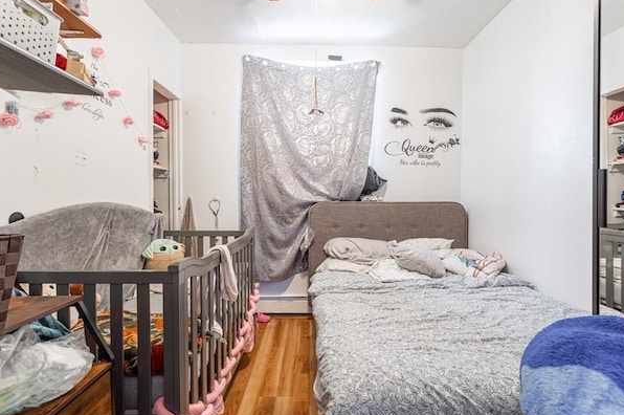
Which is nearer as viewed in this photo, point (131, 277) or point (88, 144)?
point (131, 277)

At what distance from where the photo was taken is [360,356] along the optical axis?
1282 mm

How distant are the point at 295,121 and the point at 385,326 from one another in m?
2.01

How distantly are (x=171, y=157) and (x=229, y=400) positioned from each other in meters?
2.03

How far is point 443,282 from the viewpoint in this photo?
2.28 metres

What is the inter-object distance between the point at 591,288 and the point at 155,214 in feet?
8.62

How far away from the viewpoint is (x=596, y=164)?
1641 millimetres

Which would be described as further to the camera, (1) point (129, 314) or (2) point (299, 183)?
(2) point (299, 183)

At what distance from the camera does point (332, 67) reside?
3.07 metres

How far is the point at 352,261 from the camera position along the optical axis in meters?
2.72

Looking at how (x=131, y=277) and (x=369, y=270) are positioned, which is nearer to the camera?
(x=131, y=277)

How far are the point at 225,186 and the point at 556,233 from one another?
8.18ft

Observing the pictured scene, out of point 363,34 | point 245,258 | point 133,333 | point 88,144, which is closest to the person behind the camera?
point 133,333

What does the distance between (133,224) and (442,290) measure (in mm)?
1977

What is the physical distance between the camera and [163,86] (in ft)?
9.00

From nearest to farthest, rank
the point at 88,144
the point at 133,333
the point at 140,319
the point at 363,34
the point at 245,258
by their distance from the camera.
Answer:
the point at 140,319, the point at 133,333, the point at 88,144, the point at 245,258, the point at 363,34

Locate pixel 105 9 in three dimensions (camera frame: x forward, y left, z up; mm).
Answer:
(1987, 1168, 1116)

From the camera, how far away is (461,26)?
9.00ft

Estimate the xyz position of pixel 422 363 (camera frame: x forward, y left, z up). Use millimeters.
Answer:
(1227, -392, -551)

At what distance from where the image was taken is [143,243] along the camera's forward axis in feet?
7.48

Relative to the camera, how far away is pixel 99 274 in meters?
1.17

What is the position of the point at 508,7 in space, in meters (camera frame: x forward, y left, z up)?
(2.41, -1.38, 1.40)

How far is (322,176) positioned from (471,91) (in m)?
1.48
